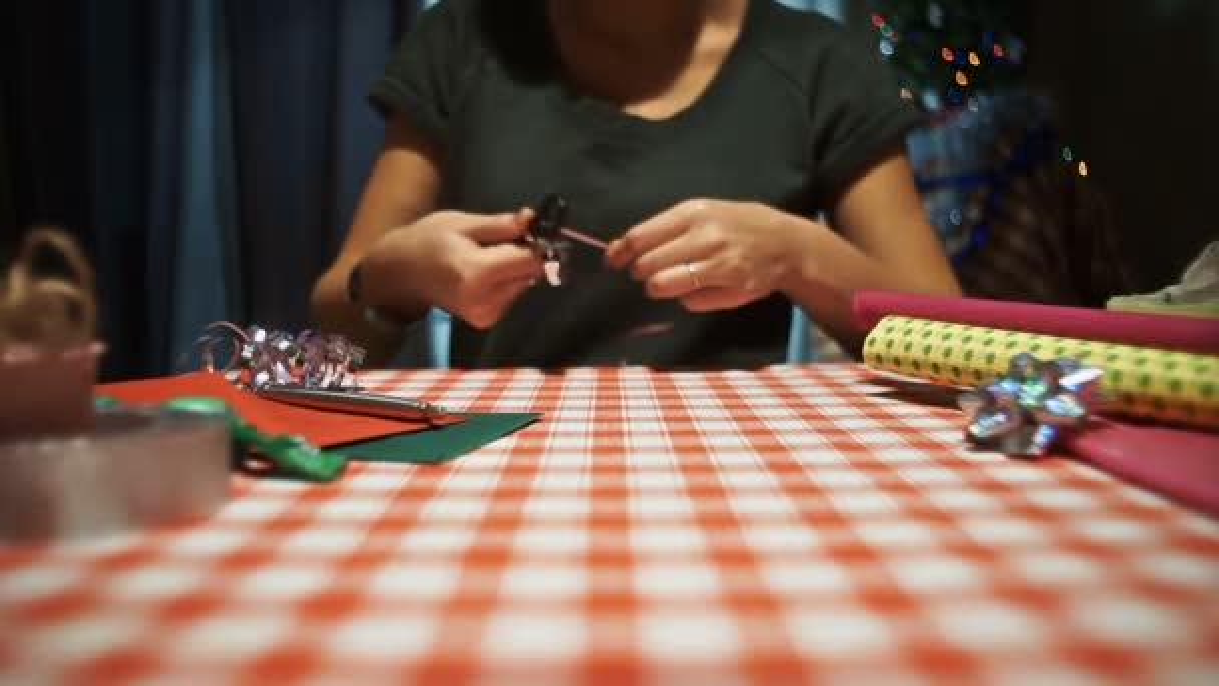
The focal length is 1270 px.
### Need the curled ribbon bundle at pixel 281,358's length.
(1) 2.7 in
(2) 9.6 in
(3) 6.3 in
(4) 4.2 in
(4) 4.2 in

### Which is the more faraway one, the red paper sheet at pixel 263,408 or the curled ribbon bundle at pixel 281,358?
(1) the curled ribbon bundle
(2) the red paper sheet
(1) the curled ribbon bundle

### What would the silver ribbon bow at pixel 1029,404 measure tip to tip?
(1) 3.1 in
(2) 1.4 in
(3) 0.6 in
(1) 3.1 in

